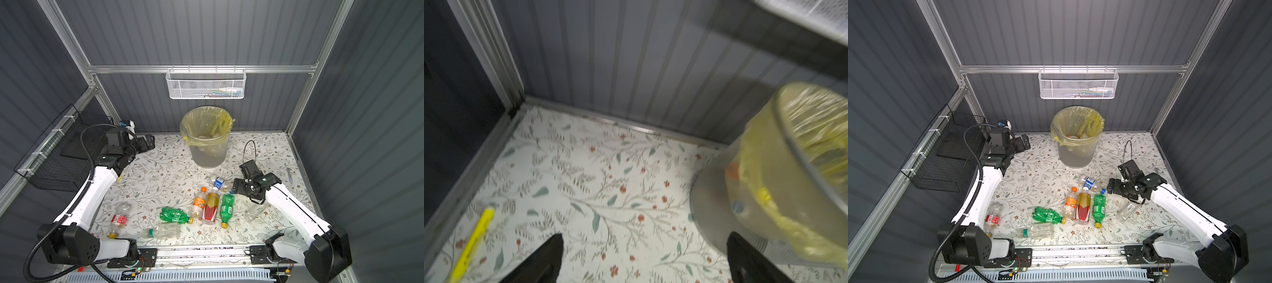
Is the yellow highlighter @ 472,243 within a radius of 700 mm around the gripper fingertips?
Yep.
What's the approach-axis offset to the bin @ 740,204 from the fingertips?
Approx. 156 mm.
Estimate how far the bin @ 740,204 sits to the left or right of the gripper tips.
Right by 170 mm.
